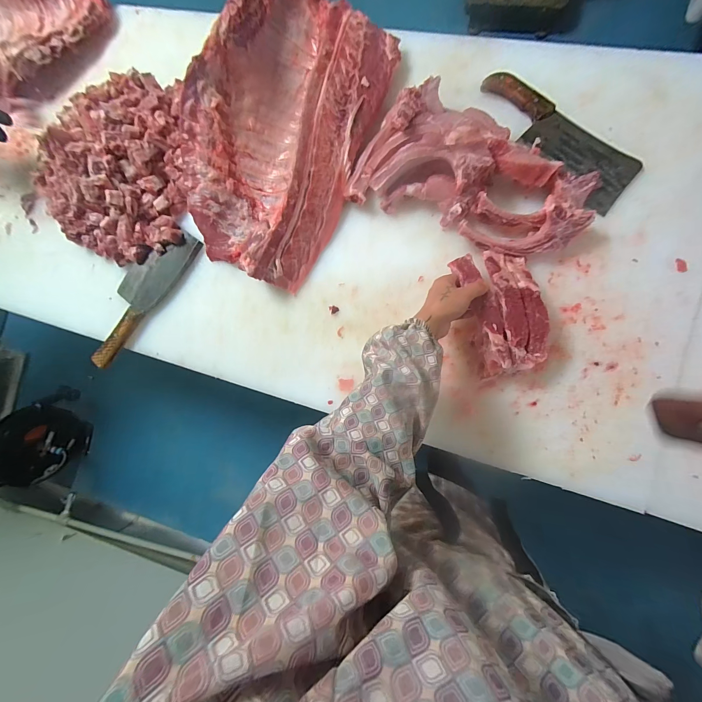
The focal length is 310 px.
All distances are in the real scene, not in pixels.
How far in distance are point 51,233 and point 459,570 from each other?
110.0 centimetres

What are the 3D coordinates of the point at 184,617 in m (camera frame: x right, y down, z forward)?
(-0.101, 0.162, 0.191)

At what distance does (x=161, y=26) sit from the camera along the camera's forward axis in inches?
28.98

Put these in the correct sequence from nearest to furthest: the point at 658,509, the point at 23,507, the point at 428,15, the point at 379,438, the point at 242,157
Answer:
the point at 379,438, the point at 658,509, the point at 242,157, the point at 428,15, the point at 23,507

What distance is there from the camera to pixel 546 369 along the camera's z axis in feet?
1.87

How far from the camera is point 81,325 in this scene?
0.92 metres

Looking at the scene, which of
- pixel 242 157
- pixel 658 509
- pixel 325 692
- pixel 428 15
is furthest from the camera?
pixel 428 15

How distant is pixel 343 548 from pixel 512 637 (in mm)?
162

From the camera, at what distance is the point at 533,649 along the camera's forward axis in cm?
24.4

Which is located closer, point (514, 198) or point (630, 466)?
point (630, 466)

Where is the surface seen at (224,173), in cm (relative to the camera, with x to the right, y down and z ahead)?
(-25.1, -35.2, 62.2)

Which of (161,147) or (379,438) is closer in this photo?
(379,438)

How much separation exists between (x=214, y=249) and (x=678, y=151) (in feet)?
2.87

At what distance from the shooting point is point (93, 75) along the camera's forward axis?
74.6 cm

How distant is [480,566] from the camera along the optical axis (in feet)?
1.03

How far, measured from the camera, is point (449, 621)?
20.4 cm

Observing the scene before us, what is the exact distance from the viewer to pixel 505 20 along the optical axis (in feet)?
4.74

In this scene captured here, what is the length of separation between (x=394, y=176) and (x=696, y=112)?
0.53 meters

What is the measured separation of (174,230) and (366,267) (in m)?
0.42

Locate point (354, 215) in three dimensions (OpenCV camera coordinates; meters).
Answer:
(0.006, -0.278, 0.641)

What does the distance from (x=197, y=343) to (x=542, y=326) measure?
0.67 metres

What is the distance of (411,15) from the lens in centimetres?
144.0

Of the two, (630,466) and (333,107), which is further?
(333,107)
